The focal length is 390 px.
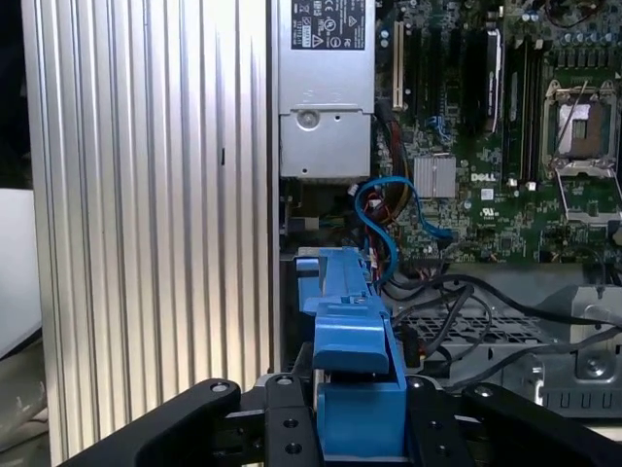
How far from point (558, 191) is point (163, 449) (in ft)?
1.49

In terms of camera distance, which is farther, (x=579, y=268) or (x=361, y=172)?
(x=579, y=268)

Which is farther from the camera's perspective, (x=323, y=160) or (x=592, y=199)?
(x=592, y=199)

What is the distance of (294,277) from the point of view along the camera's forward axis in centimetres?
29.0

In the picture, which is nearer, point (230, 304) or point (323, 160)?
point (323, 160)

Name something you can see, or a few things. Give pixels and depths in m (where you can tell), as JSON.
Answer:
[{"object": "blue cable", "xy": [360, 203]}, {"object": "blue carrier", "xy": [353, 383], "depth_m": 0.107}]

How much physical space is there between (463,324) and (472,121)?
0.672 ft

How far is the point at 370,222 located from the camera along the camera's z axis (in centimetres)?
31.9

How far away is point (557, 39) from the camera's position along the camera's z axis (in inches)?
15.54

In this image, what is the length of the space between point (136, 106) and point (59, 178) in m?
0.12

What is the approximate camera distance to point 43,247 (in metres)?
0.44

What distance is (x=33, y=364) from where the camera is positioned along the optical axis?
1.543 feet

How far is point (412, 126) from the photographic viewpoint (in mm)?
404

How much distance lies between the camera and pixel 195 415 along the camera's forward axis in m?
0.10

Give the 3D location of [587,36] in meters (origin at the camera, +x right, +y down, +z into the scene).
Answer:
(0.288, -0.210, 0.396)

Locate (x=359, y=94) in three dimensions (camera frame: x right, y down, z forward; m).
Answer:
(0.033, -0.098, 0.263)

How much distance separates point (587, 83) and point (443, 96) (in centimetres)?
15.3

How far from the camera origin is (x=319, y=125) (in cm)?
26.5
